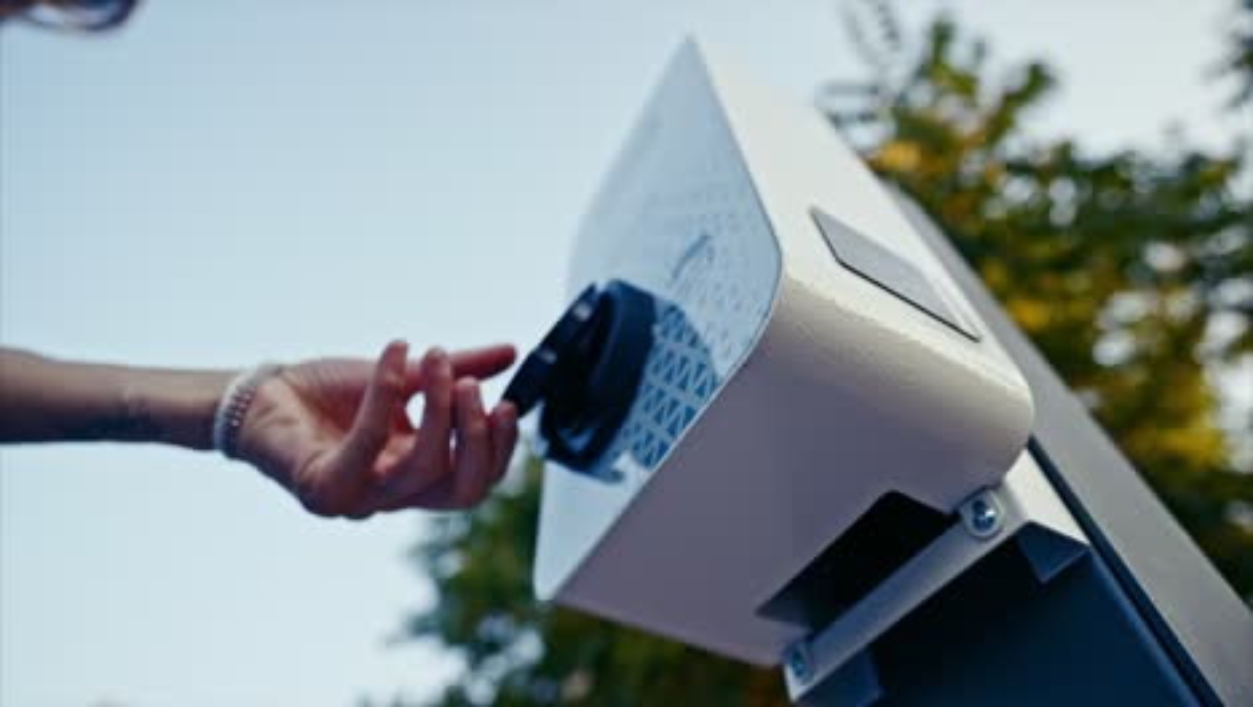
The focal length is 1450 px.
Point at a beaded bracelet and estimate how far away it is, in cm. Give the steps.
Pixel: (239, 405)
Endpoints: (215, 448), (261, 365)
Size in pixels = √((261 − 215)² + (448 − 365)²) = 95 px
Real size ≈ 5.8 cm
Depth = focal length × real size / size in pixels = 1450 × 5.8 / 95 = 88.5 cm
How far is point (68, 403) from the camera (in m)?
0.82
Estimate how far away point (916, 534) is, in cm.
79.5
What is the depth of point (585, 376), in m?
0.87
